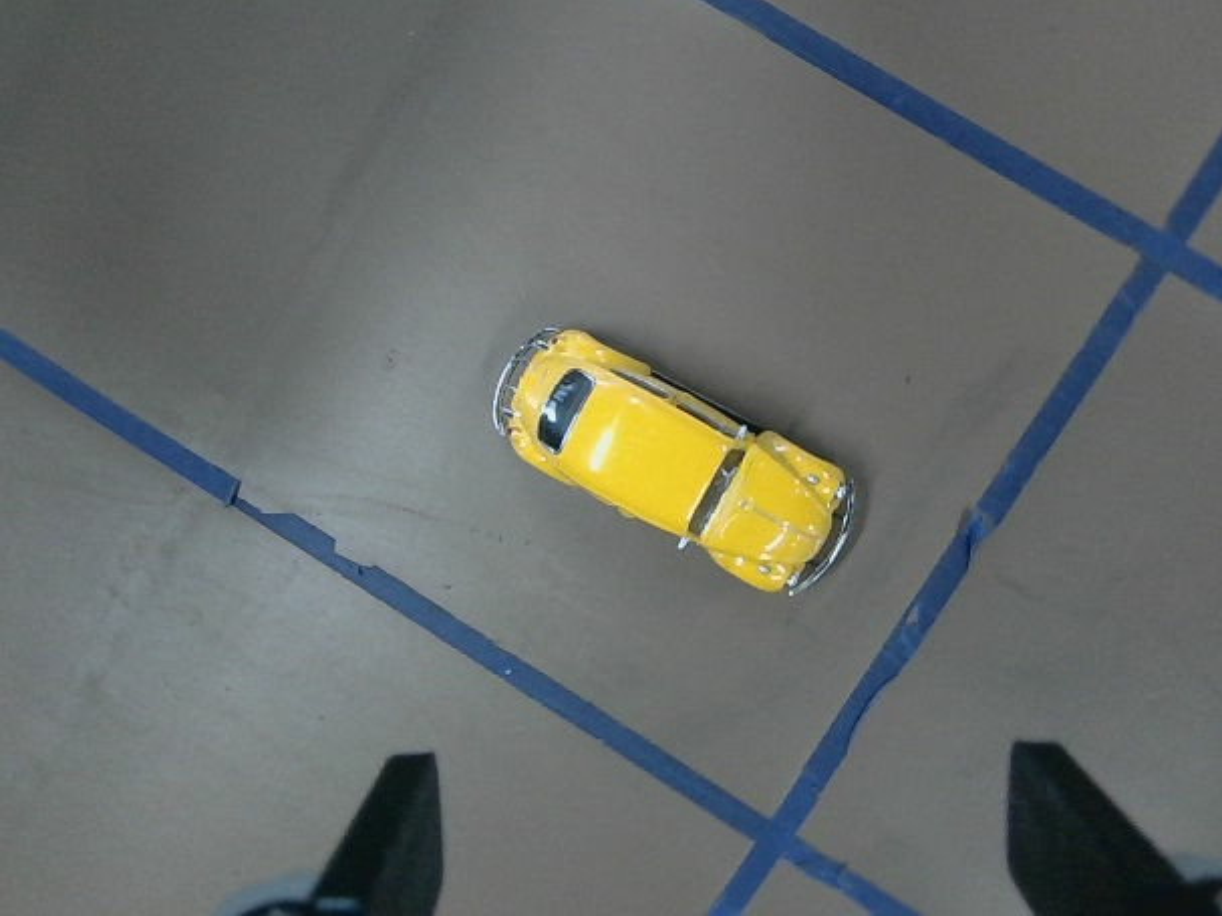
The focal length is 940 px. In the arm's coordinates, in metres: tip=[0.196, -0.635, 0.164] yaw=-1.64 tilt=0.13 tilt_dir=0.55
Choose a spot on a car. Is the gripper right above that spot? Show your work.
Car: at (675, 462)
Going straight down, the gripper lands at: (723, 599)
Error right in the picture ≈ -0.013 m
Error up in the picture ≈ 0.049 m
Picture right, in the arm's axes = (cos(yaw), sin(yaw)) = (cos(-1.64), sin(-1.64)) = (-0.069, -0.998)
Picture up, in the arm's axes = (-sin(yaw), cos(yaw)) = (0.998, -0.069)
Move = error right * picture right + error up * picture up = -0.013 * (-0.069, -0.998) + 0.049 * (0.998, -0.069) = (0.050, 0.010) m
Target = tip + move = (0.196, -0.635) + (0.050, 0.010) = (0.246, -0.625) m
Distance to move = sqrt(0.050^2 + 0.010^2) = 0.051 m
Lined up (within 0.02 m)? 0.051 >= 0.02, so no
